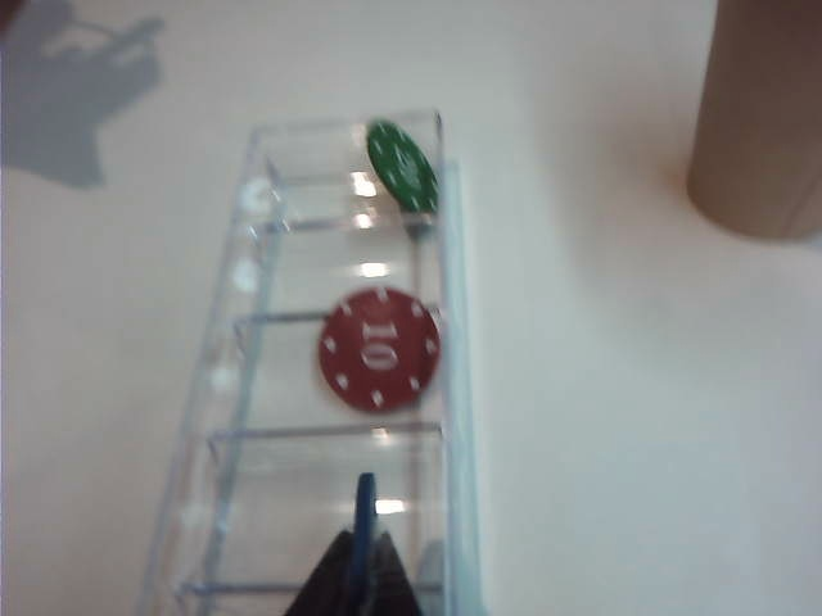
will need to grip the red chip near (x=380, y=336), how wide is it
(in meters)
0.041 meters.
